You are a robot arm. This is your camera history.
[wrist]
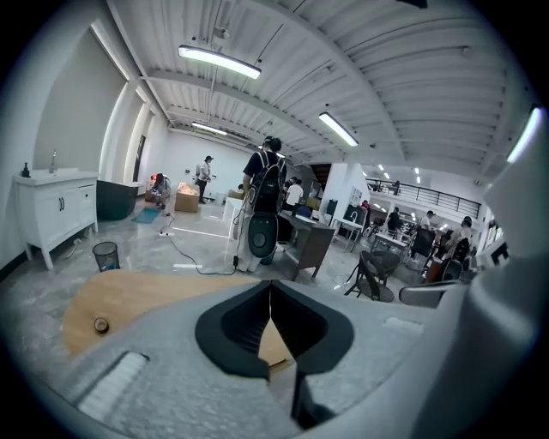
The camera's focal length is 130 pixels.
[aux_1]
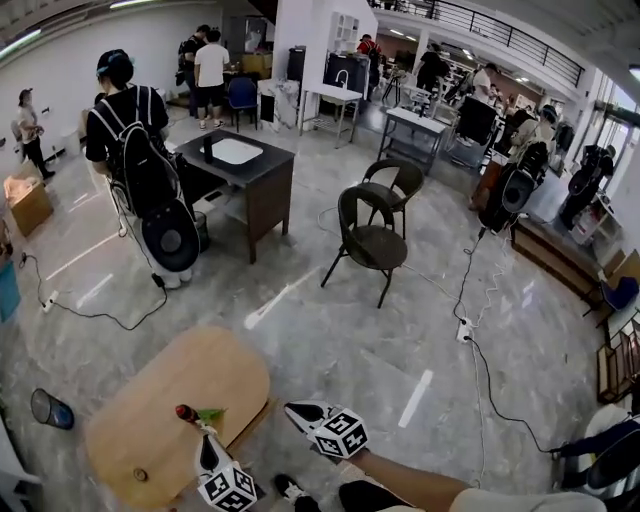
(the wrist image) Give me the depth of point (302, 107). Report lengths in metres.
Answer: roughly 2.22 meters
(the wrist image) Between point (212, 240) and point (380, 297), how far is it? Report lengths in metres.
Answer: roughly 2.29 meters
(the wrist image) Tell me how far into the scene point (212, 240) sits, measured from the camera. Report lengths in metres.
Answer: roughly 2.02 meters
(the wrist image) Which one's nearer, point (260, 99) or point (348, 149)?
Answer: point (260, 99)
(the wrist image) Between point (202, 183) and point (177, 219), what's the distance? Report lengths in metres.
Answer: roughly 2.10 meters
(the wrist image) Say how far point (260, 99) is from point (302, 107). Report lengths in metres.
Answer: roughly 0.92 meters
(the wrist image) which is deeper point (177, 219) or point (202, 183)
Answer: point (202, 183)
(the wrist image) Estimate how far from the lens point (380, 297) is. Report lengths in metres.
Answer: roughly 0.81 meters
